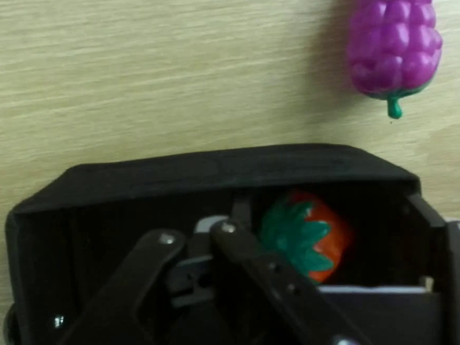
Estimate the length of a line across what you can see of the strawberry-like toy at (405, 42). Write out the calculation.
True size ≈ 4.3 cm
Edges: (349, 42), (442, 42)
Apparent size = 442 - 349 = 93 px
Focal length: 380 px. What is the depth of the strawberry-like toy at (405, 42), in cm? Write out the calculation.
Depth = focal length · true size / apparent size = 380 · 4.3 / 93 = 17.6 cm
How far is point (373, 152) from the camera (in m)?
0.232
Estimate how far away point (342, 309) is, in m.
0.090
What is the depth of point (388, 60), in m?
0.177
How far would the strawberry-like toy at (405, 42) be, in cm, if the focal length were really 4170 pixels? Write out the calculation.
Depth = focal length · true size / apparent size = 4170 · 4.3 / 93 = 192.8 cm
